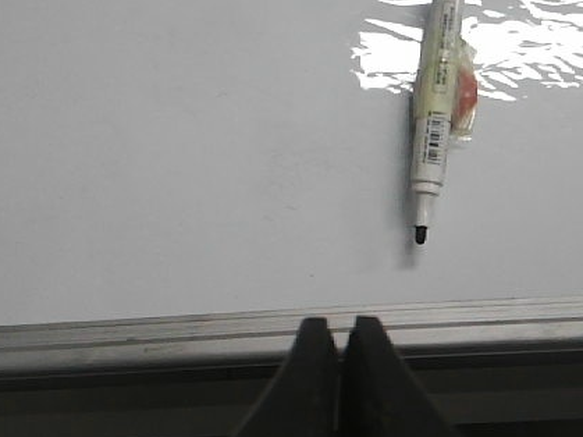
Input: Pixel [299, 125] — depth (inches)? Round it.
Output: Its depth is about 13 inches.
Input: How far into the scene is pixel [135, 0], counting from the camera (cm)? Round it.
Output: That's 34 centimeters.
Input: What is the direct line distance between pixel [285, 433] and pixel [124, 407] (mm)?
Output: Best guess: 251 millimeters.
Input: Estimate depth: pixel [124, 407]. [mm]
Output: Around 313 millimeters.
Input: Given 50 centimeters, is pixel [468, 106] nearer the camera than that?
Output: Yes
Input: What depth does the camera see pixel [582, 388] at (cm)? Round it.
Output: 31 centimeters.
